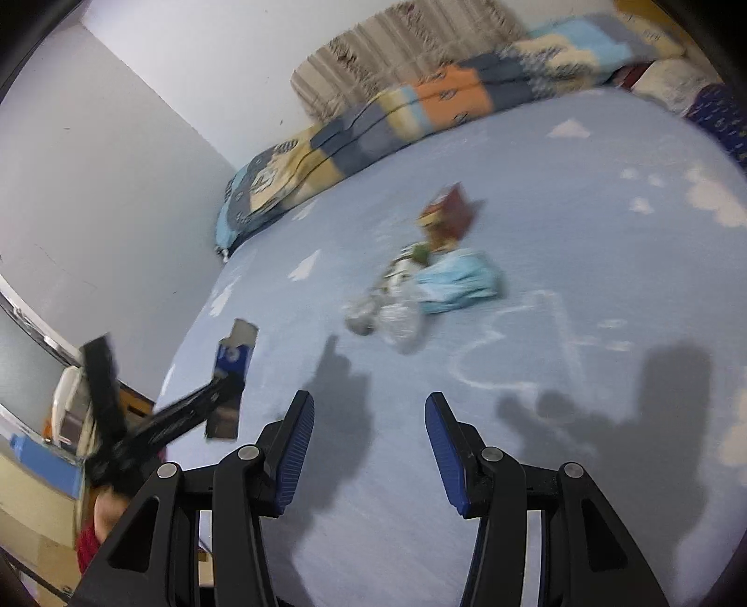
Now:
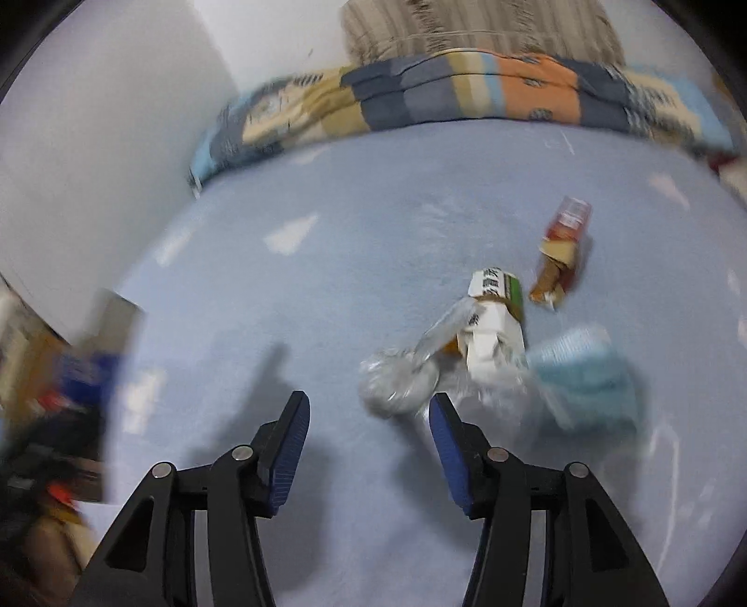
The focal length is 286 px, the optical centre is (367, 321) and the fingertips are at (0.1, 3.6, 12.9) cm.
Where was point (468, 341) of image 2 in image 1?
[385, 282]
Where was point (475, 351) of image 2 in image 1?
[391, 284]
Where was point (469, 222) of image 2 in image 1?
[406, 223]
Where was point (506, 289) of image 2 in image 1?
[415, 251]
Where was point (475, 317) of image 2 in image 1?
[393, 270]
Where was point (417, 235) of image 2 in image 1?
[375, 242]
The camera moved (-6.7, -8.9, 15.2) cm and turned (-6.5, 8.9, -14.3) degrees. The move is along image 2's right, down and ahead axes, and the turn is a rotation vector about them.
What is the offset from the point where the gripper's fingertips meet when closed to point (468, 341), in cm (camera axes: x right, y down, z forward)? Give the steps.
Same point in image 1: (385, 282)
Lens distortion: small
Corrected for the turn = (385, 282) rotated by (6.5, -8.9, 14.3) degrees = (354, 249)
Shift in x = 354 − 468 = -114 px
Pixels from centre = 354 − 367 = -13 px
Depth = (focal length × move right − pixels from centre × move ahead) / shift = (286 × (-6.7) − (-13) × 15.2) / (-114) = (-1916.2 − (-197.6)) / (-114) = -1718.6 / (-114) = 15.1 cm
Right of the camera ≈ 5.6 cm
Down from the camera ≈ 1.1 cm
From the fingertips = (right, down, depth) − fingertips = (5.6, 1.1, 15.1) − (0.1, 3.6, 12.9) = (5.5, -2.5, 2.2) cm
Between the fingers? no
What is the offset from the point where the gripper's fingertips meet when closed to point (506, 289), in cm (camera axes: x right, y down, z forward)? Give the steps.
Same point in image 1: (415, 251)
Lens distortion: too large to triangulate
Depth ≈ 17.1 cm
Right of the camera ≈ 9.1 cm
Down from the camera ≈ -2.1 cm
From the fingertips = (right, down, depth) − fingertips = (9.1, -2.1, 17.1) − (0.1, 3.6, 12.9) = (9.0, -5.7, 4.2) cm
Between the fingers? no
